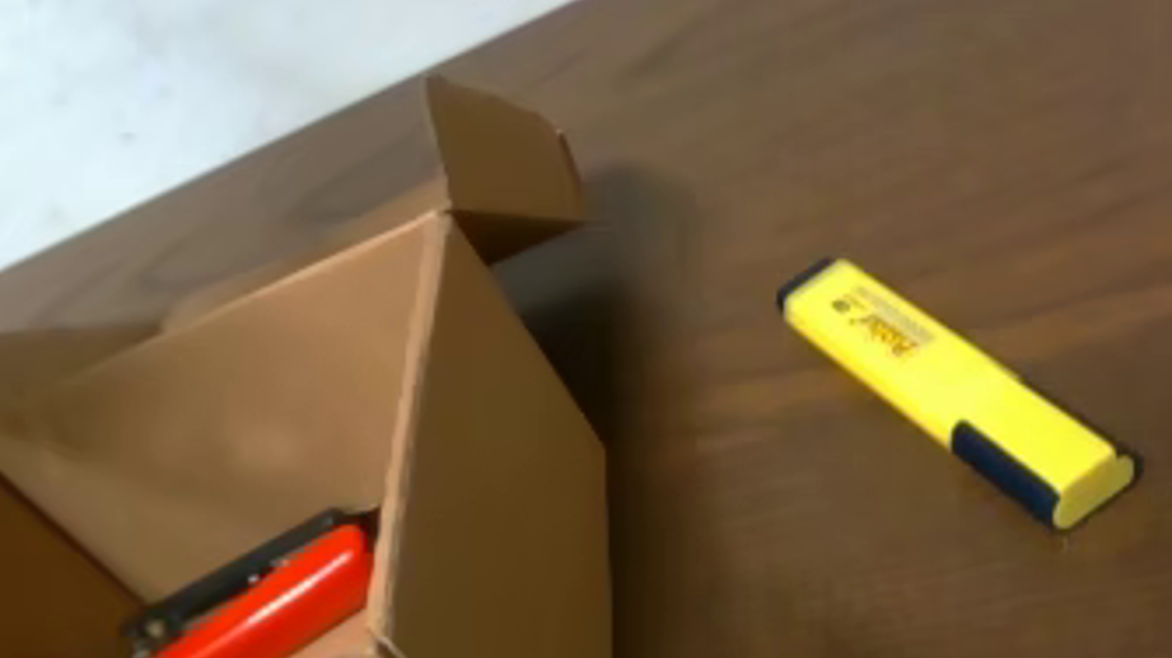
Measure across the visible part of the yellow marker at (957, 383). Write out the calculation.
True size ~ 2.4 cm
Opposite edges: (925, 430), (979, 352)
Apparent size = sqrt((979 - 925)**2 + (430 - 352)**2) = 95 px
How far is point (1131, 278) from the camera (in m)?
0.29
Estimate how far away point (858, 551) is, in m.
0.28
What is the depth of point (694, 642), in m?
0.29
